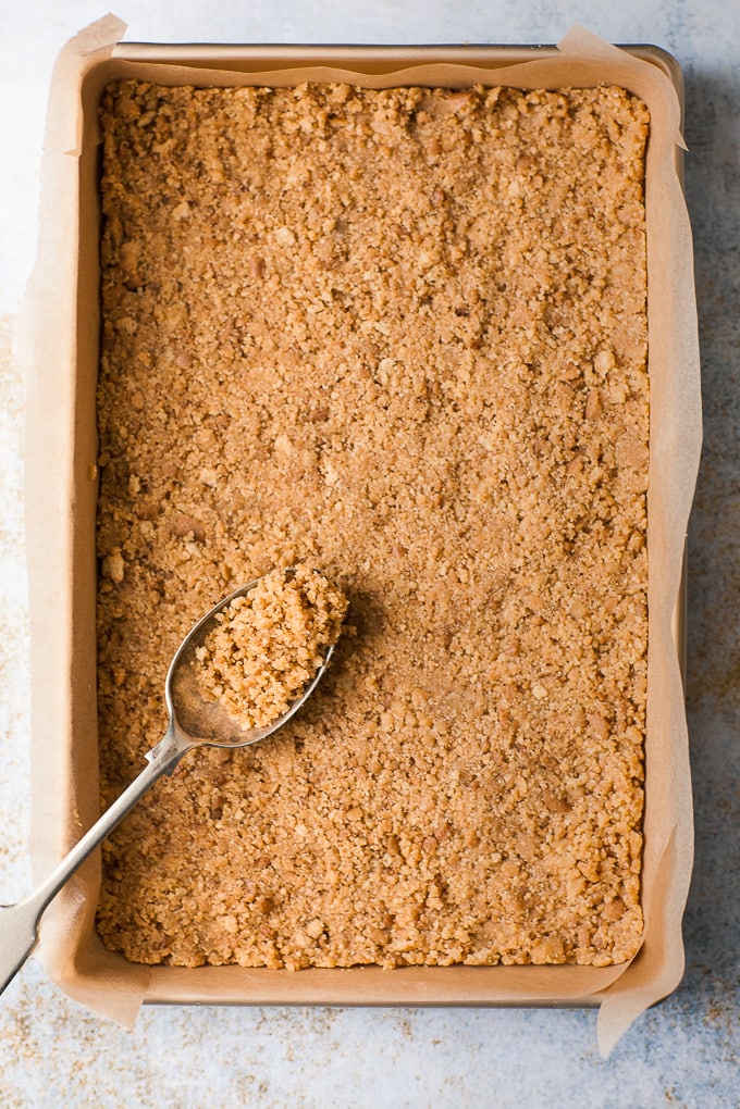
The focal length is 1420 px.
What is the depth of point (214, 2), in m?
0.510
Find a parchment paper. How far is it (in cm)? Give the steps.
Location: (73, 544)
Edge pixels: (268, 62), (377, 1001)
Apparent size = √((377 - 268)² + (1001 - 62)²) = 945 px
Actual size ≈ 31.3 cm
Depth = focal length · actual size / apparent size = 1420 · 31.3 / 945 = 47.0 cm
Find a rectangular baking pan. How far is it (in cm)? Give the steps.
Location: (73, 589)
Edge pixels: (139, 44), (213, 1001)
Apparent size = √((213 - 139)² + (1001 - 44)²) = 960 px
Actual size ≈ 31.7 cm
Depth = focal length · actual size / apparent size = 1420 · 31.7 / 960 = 46.9 cm
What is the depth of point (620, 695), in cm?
48.6
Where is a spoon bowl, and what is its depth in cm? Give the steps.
Location: (213, 713)
Edge pixels: (188, 742), (291, 567)
Apparent size = √((291 - 188)² + (742 - 567)²) = 203 px
Actual size ≈ 6.8 cm
Depth = focal length · actual size / apparent size = 1420 · 6.8 / 203 = 47.6 cm
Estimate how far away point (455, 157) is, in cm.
48.2
